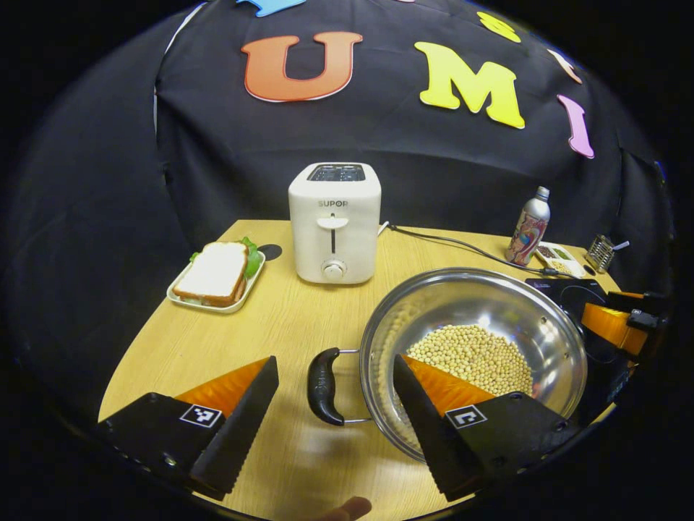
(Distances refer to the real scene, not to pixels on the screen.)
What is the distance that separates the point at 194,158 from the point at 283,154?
0.817ft

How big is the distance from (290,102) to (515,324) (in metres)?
0.646

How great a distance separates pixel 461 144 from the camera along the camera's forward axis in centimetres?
47.9

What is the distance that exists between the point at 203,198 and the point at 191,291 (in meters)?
0.397

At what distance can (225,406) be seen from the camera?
77 mm

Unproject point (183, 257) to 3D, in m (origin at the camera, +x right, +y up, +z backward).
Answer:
(-0.457, 0.011, -0.533)

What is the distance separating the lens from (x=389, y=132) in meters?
0.471

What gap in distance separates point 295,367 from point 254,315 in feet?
0.324

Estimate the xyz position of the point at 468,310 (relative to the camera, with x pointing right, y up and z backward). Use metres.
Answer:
(0.154, -0.071, -0.256)

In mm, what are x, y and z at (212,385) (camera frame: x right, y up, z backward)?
(-73, -77, -93)

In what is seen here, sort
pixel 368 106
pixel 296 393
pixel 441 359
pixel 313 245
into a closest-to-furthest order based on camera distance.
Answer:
pixel 296 393
pixel 441 359
pixel 313 245
pixel 368 106

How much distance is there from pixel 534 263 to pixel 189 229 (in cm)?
87.8

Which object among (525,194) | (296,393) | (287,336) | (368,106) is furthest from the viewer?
(525,194)

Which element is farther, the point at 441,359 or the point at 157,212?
the point at 157,212

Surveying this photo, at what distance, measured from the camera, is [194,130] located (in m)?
0.407

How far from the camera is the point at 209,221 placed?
0.555 m

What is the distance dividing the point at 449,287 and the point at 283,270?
24.4 centimetres

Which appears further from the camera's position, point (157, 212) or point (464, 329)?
point (157, 212)

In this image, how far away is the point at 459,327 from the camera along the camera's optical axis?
0.255 metres

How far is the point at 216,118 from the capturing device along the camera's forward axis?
0.402m

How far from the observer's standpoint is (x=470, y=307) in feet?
0.838

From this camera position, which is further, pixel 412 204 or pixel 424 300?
pixel 412 204

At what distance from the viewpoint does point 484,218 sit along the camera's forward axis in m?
0.594
